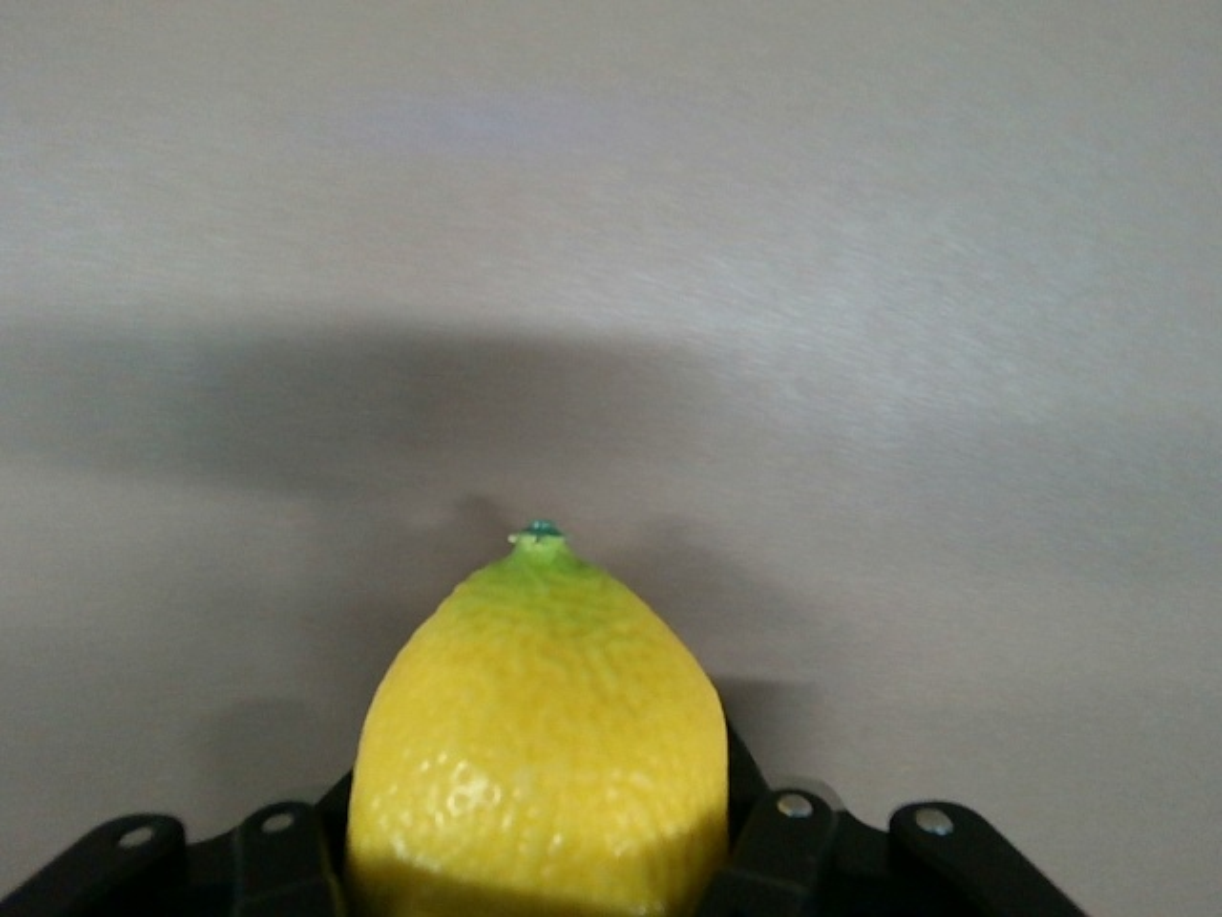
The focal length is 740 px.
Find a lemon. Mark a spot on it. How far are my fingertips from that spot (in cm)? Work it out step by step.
Where the fingertips would meet: at (567, 730), depth ≈ 16.4 cm
Lemon: at (541, 768), depth ≈ 9.4 cm
Forward = object depth - fingertip depth = 9.4 - 16.4 = -7.0 cm
Right of the fingertips ≈ 0.1 cm
Down from the fingertips ≈ -2.1 cm
Distance = √(forward² + right² + down²) = √((-7.0)² + 0.1² + (-2.1)²) = 7.3 cm
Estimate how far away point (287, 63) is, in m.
0.143
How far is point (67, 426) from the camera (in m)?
0.152
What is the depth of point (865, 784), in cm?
16.3
